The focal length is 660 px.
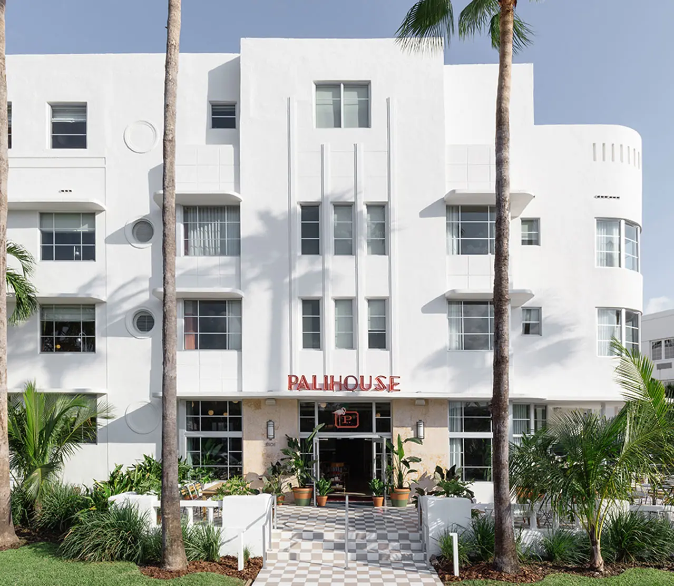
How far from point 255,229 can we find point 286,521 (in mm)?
8043

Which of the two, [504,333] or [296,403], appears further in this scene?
[296,403]

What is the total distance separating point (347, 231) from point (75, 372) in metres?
8.82

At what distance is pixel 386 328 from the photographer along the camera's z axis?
18.8m

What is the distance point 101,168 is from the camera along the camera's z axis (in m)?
19.5

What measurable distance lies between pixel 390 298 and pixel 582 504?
26.9ft

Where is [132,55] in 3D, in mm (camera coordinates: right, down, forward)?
(-6107, -7088, 19672)

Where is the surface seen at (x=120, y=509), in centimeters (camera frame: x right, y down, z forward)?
(-425, 425, 1297)

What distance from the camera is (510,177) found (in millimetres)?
19766

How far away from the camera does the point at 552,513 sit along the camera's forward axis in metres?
13.4

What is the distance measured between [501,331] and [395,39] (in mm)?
10818

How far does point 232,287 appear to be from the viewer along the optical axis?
18938 mm

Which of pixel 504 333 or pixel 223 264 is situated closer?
pixel 504 333

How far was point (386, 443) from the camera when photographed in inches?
722

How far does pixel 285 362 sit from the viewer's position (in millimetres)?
18641

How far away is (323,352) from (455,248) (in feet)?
15.8

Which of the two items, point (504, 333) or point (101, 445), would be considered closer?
point (504, 333)

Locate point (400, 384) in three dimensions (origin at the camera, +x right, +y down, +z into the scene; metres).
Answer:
(1.79, 2.58, 18.50)

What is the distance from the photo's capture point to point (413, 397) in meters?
18.0

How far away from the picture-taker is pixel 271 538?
14180 millimetres

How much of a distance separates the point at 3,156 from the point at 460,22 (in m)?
10.1
